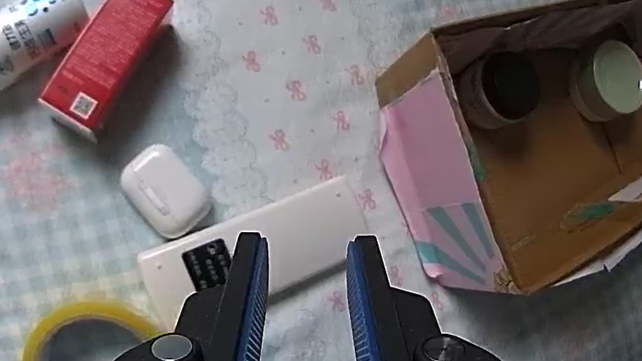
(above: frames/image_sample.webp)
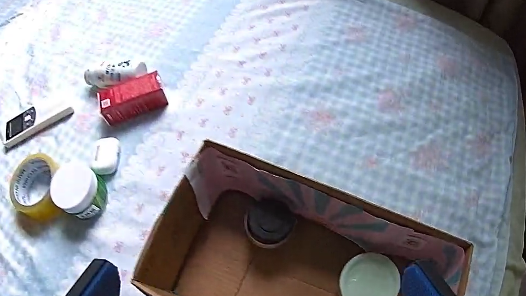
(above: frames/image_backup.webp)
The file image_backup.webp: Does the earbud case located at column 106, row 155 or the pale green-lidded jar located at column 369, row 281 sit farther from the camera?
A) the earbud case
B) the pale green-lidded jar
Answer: A) the earbud case
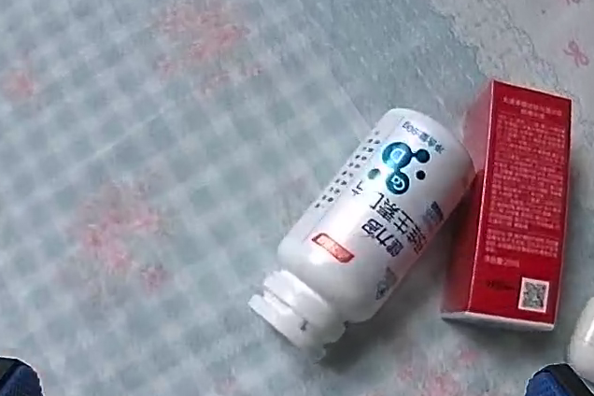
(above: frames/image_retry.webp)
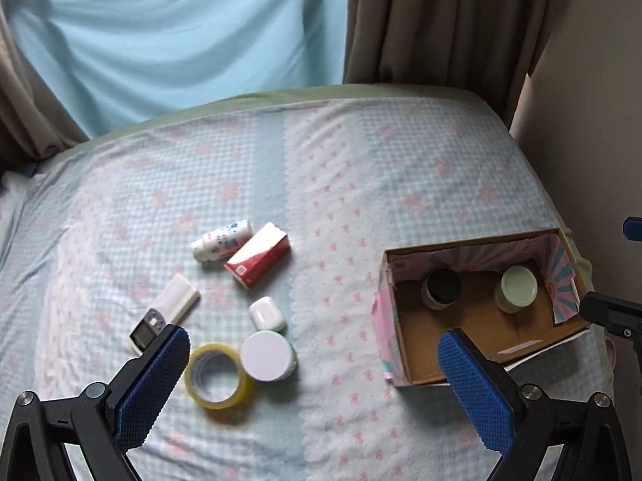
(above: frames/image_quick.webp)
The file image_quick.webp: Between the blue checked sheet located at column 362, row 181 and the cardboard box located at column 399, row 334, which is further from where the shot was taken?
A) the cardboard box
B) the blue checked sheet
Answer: B) the blue checked sheet
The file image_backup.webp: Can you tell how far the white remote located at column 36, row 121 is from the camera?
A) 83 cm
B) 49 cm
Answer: B) 49 cm
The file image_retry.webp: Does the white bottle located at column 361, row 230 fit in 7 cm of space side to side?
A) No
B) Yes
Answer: B) Yes
